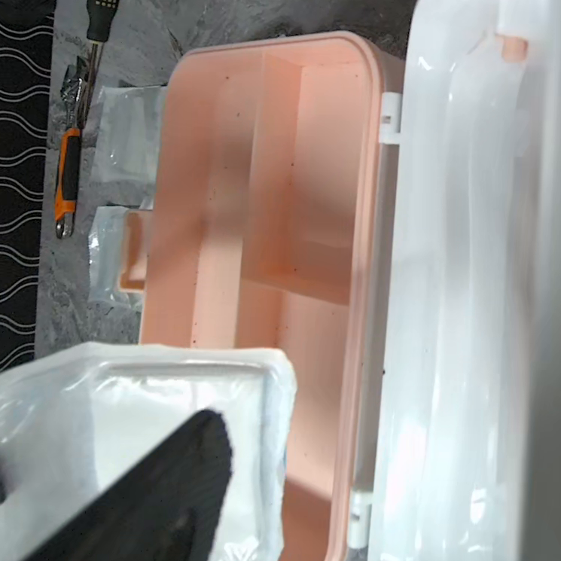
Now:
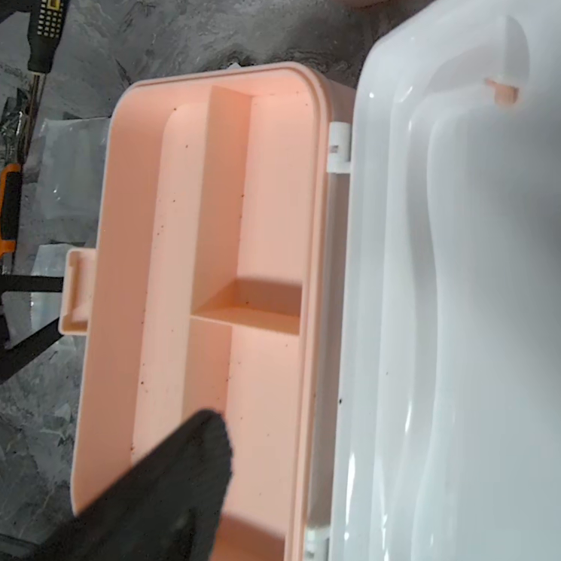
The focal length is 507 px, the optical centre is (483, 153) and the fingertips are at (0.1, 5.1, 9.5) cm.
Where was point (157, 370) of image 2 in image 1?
[208, 331]
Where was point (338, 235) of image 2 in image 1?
[387, 206]
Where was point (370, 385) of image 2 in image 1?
[412, 357]
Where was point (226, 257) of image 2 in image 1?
[275, 224]
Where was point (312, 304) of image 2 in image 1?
[361, 274]
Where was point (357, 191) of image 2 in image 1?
[406, 162]
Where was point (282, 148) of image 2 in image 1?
[330, 117]
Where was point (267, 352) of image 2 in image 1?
[314, 318]
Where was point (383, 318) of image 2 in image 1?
[431, 292]
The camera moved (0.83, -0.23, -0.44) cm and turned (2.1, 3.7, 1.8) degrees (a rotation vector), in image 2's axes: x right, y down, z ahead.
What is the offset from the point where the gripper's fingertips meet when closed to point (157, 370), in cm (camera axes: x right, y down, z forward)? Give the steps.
In image 1: (208, 331)
Lens distortion: small
Without the rotation = (208, 331) rotated by (-2.1, -3.7, -1.8) degrees = (166, 369)
Parallax in x = 166 − 157 = 9 px, too small to triangulate
Depth ≈ 28.1 cm
Right of the camera ≈ -18.1 cm
Down from the camera ≈ 11.3 cm
Offset = (right, down, depth) − fingertips = (-18.1, 11.3, 28.1) − (0.1, 5.1, 9.5) = (-18.2, 6.2, 18.6) cm
Would the fingertips close on that exact spot? no
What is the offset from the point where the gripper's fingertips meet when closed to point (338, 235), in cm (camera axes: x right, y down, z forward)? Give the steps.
In image 1: (387, 206)
Lens distortion: small
Without the rotation = (387, 206) rotated by (-2.1, -3.7, -1.8) degrees = (354, 229)
Parallax in x = 354 − 338 = 16 px
Pixels from centre = 354 − 483 = -129 px
Depth = (focal length × move right − pixels from centre × move ahead) ÷ parallax = (507 × 0.83 − (-129) × (-0.44)) ÷ 16 = (420.81 − 56.76) ÷ 16 = 364.05 ÷ 16 = 22.8 cm
Right of the camera ≈ -6.5 cm
Down from the camera ≈ 3.4 cm
Offset = (right, down, depth) − fingertips = (-6.5, 3.4, 22.8) − (0.1, 5.1, 9.5) = (-6.6, -1.7, 13.3) cm
Would the fingertips close on that exact spot? no
